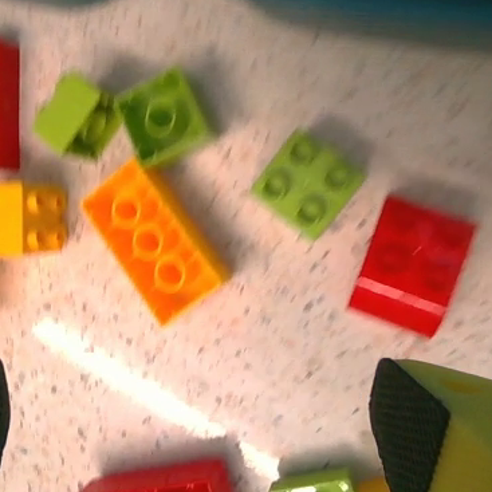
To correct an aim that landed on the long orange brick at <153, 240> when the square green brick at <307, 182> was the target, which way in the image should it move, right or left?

Right.

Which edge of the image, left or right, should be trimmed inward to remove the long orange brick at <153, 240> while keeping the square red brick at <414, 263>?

Left.

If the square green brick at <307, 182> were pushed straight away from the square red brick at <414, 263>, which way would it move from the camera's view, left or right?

Left.

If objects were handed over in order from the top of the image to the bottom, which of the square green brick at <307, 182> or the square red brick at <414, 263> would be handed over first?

The square green brick.

